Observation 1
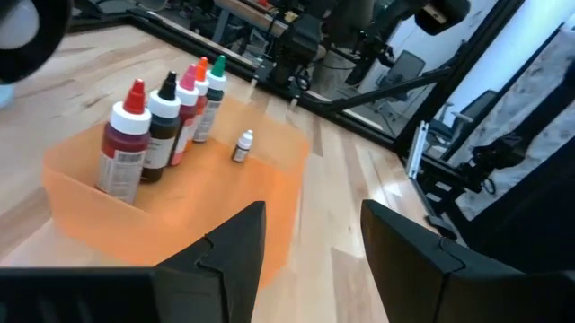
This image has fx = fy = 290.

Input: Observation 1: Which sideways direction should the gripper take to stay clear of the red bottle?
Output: right
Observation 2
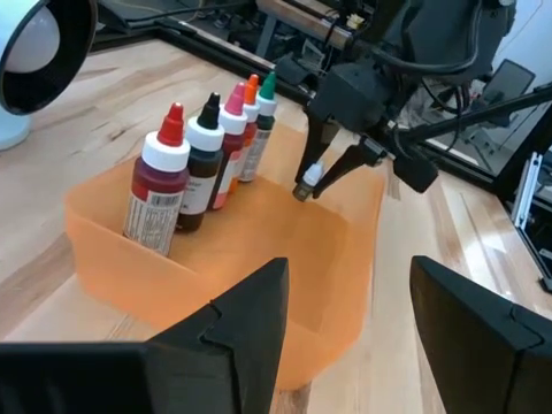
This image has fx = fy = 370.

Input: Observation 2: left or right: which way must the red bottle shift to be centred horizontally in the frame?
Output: right
